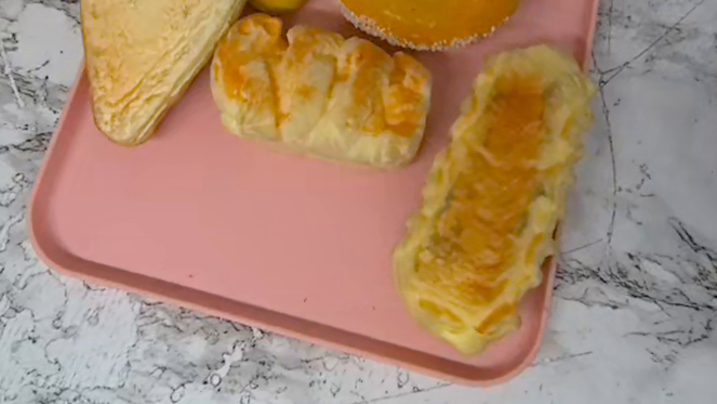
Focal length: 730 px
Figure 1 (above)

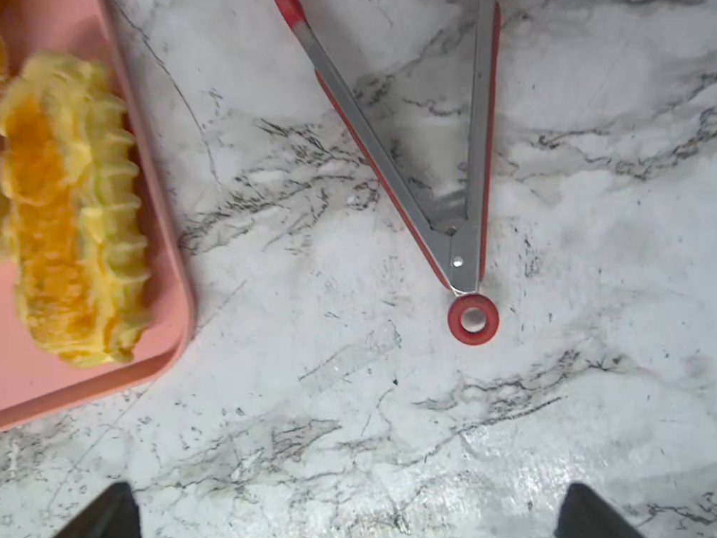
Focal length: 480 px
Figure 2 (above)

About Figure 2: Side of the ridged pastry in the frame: left.
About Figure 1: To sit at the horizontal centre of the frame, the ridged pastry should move left.
